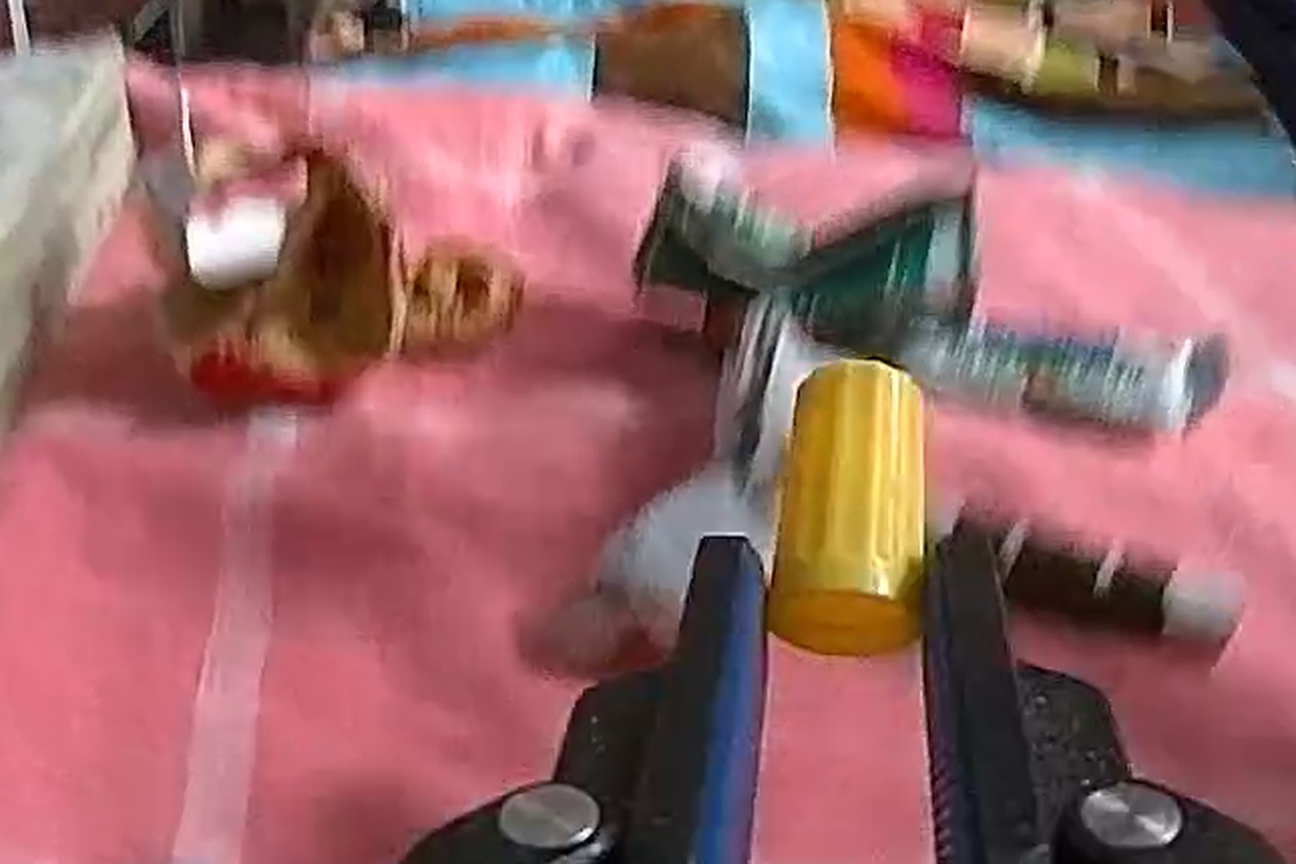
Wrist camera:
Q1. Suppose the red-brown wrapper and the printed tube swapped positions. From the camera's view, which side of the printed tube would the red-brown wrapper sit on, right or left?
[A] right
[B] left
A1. A

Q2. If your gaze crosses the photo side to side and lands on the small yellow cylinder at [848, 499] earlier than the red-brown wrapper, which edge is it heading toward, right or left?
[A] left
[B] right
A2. A

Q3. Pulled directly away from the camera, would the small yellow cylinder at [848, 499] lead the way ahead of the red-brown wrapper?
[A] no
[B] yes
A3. A

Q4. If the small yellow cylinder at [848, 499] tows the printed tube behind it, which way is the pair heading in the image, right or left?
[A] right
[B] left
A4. B

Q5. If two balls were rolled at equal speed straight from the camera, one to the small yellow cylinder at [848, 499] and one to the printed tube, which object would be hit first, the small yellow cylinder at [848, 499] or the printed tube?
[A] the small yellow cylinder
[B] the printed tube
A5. A

